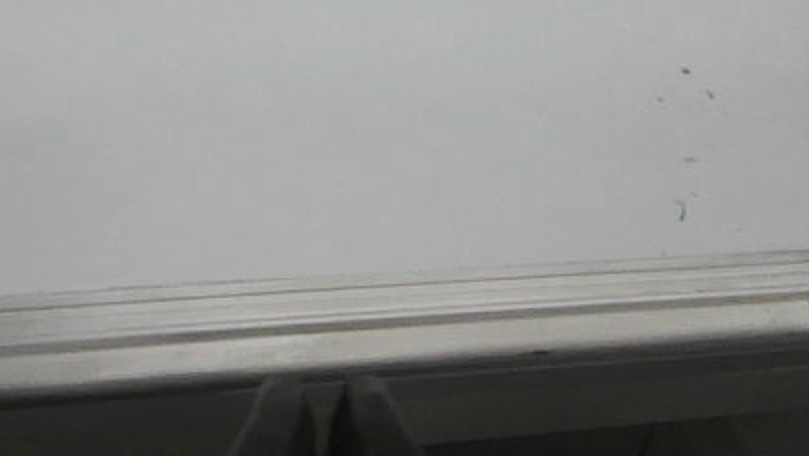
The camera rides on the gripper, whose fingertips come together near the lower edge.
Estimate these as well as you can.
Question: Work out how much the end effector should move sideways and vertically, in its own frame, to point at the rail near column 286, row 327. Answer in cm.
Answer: Move the gripper 0.7cm left and 2.6cm down.

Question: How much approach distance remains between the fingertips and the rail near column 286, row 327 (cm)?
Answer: The rail near column 286, row 327 is 7.4cm ahead.

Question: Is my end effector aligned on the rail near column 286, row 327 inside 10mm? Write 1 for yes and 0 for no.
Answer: 0

